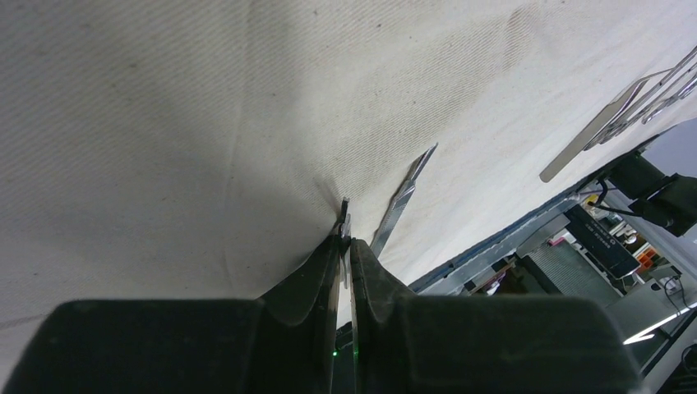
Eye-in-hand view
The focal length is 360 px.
**How far is pixel (547, 158) located from pixel (138, 177)? In m, please. Round it. Leave out the unit.**
0.28

**How far is pixel (490, 107) located from pixel (154, 209)? In m, please. Round it. Leave out the unit.**
0.12

**How far is pixel (62, 289) located from pixel (643, 61)? In m, please. Round it. Leave out the unit.**
0.28

**delta depth pixel (547, 158) vs pixel (138, 177)? In m, please. Round it. Leave out the unit.**
0.21

**Which is nearest the camera out of pixel (154, 209) and pixel (490, 107)?**
pixel (154, 209)

